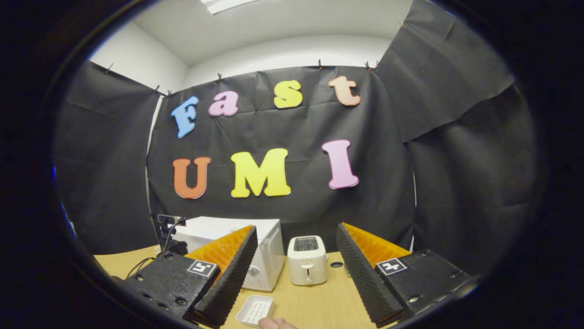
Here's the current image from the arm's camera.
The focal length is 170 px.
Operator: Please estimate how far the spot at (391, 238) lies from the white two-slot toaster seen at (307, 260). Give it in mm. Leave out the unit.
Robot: 674
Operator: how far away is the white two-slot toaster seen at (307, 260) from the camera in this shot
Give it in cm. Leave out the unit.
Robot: 44.5
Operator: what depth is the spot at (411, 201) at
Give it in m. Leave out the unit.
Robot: 0.800
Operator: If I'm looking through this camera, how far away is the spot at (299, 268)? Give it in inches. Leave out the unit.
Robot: 17.4
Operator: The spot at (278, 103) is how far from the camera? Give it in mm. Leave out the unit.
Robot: 1049
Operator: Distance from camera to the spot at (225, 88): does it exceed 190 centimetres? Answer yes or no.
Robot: No.
